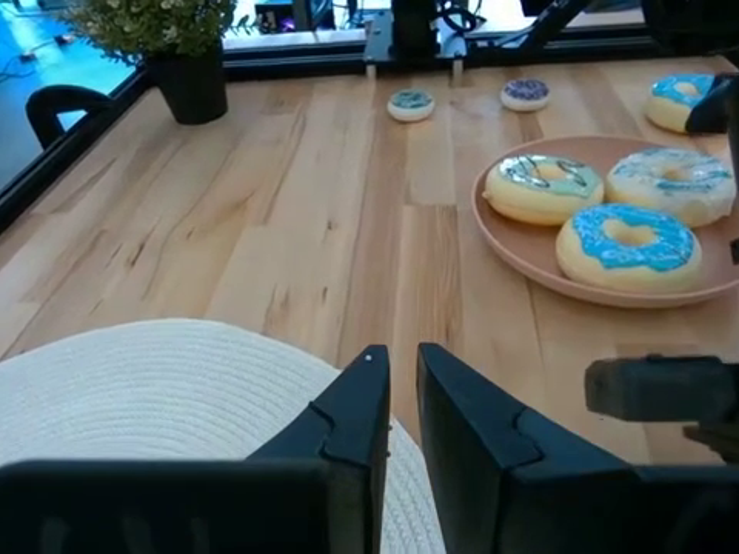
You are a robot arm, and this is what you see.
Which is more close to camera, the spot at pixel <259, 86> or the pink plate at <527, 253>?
That's the pink plate at <527, 253>.
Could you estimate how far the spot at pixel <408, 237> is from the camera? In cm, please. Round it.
39 cm.
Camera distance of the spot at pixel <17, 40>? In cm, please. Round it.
It's roughly 363 cm from the lens.
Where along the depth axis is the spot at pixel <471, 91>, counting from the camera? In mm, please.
About 572 mm.
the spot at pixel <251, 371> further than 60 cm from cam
No
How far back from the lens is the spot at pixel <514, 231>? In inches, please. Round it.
Looks like 14 in.
